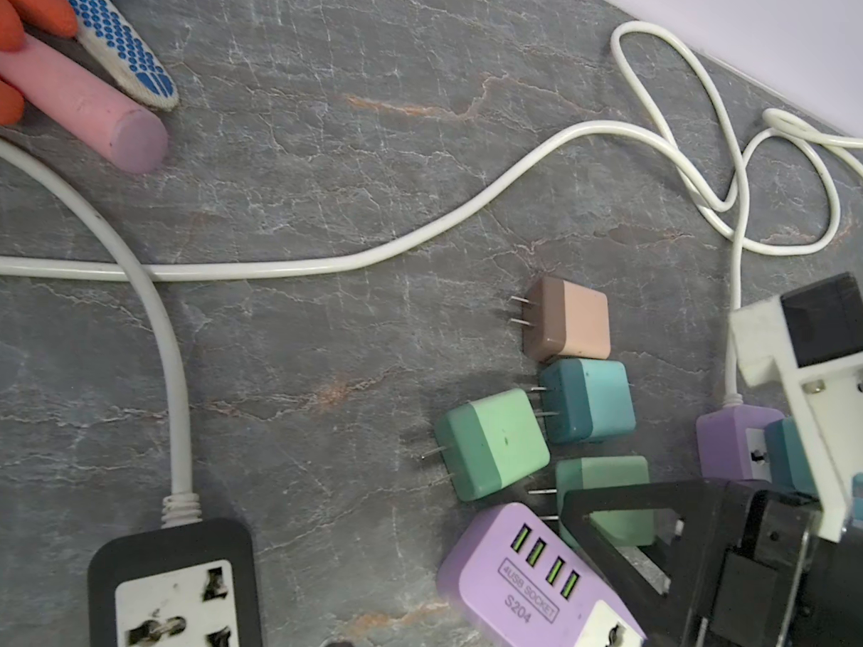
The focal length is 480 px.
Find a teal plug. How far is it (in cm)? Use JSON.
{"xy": [588, 396], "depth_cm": 26.0}
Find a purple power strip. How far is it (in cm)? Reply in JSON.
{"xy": [531, 594], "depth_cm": 21.4}
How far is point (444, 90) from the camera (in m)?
0.31
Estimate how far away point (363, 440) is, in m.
0.23
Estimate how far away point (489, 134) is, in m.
0.32
